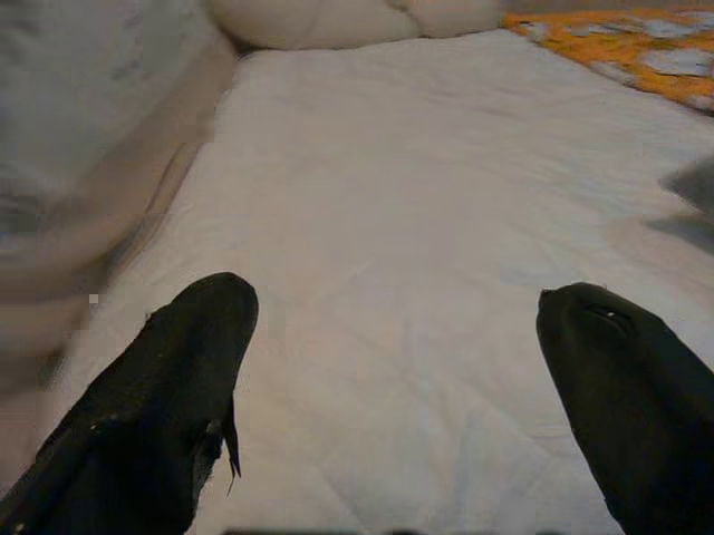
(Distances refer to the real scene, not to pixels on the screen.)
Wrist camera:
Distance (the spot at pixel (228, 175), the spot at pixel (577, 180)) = 42 centimetres.
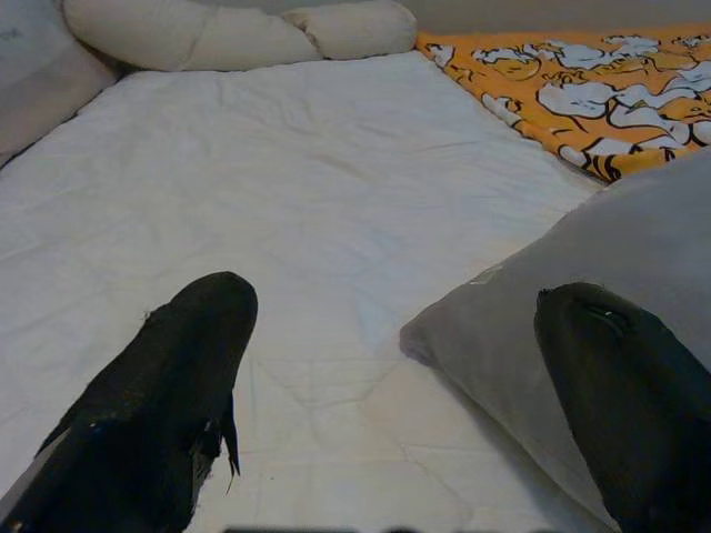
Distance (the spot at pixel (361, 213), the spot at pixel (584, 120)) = 41 centimetres.
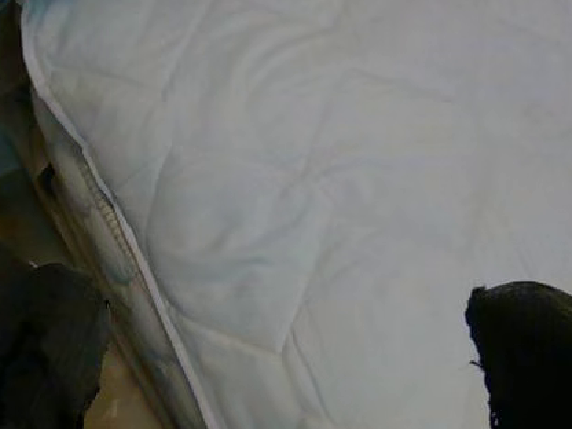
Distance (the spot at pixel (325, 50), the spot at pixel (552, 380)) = 33 centimetres.
